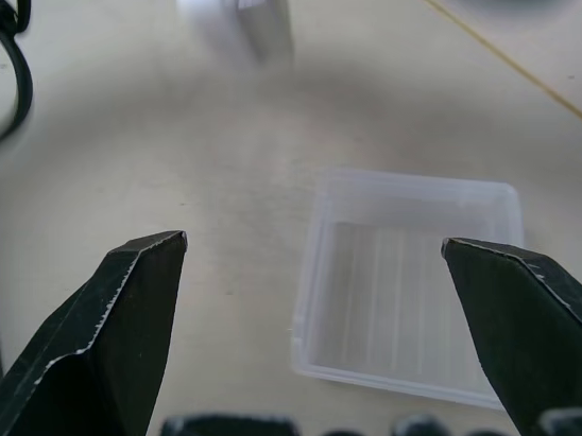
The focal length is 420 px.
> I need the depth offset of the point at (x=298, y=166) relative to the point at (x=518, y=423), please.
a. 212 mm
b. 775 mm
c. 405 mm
a
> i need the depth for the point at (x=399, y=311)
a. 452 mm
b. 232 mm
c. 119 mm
b
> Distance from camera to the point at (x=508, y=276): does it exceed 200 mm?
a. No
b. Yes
a
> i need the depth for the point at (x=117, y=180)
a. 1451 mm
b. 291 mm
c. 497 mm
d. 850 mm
b
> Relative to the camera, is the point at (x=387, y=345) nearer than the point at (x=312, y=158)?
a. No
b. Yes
b
